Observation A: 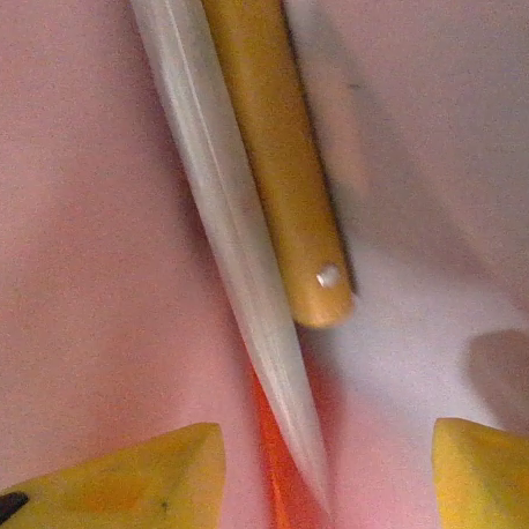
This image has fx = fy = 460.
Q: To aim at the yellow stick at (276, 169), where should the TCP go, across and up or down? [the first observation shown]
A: About 0.4 inches to the left and 2.0 inches up.
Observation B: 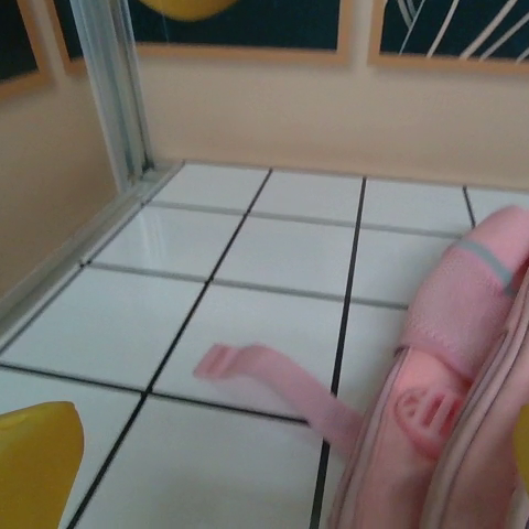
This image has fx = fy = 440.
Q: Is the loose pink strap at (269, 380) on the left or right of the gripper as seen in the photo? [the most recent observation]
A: Hmm, left.
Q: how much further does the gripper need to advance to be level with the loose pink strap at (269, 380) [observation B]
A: Looks like 4.7 inches.
